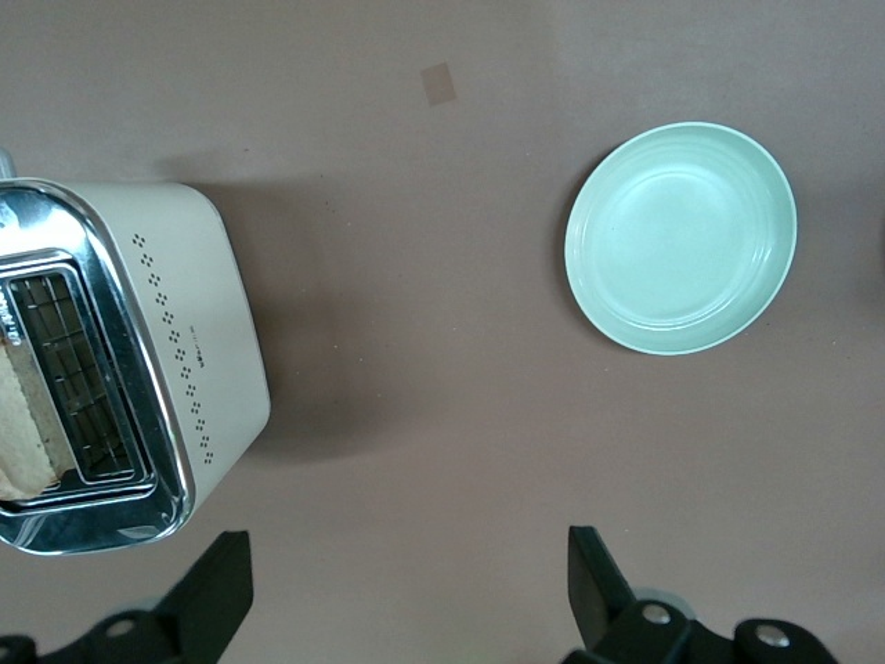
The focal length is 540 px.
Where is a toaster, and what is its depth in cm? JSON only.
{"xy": [125, 307], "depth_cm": 32.3}
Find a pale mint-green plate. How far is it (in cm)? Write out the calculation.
Position in the image: (681, 235)
Edges: (681, 123), (681, 353)
Span in pixels = 353 - 123 = 230 px
True span ≈ 19.9 cm
Depth = focal length * true span / span in pixels = 540 * 19.9 / 230 = 46.7 cm
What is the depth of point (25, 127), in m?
0.466
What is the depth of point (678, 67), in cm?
44.5
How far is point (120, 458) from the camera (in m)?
0.368
